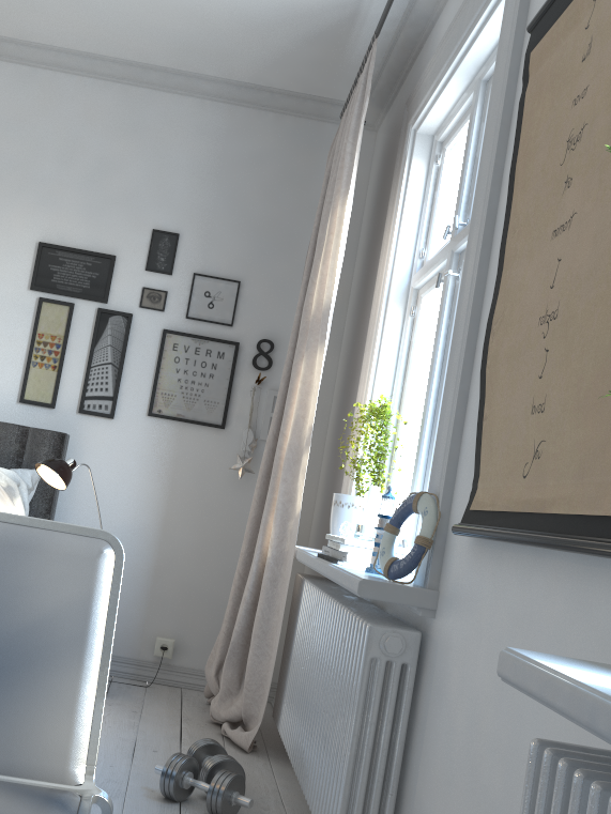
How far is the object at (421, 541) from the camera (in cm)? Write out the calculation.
Opposite edges: (419, 492), (396, 581)
Physical size ≈ 22.2 cm
Size in pixels = √((419 - 396)² + (581 - 492)²) = 92 px
Focal length ≈ 950 px
Depth = focal length × physical size / size in pixels = 950 × 22.2 / 92 = 229.2 cm
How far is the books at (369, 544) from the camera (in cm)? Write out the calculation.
Opposite edges: (326, 539), (405, 540)
Physical size ≈ 23.2 cm
Size in pixels = √((405 - 326)² + (540 - 539)²) = 79 px
Depth = focal length × physical size / size in pixels = 950 × 23.2 / 79 = 279.0 cm
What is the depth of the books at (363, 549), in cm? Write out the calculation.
Opposite edges: (326, 541), (412, 547)
Physical size ≈ 25.1 cm
Size in pixels = √((412 - 326)² + (547 - 541)²) = 86 px
Depth = focal length × physical size / size in pixels = 950 × 25.1 / 86 = 277.3 cm
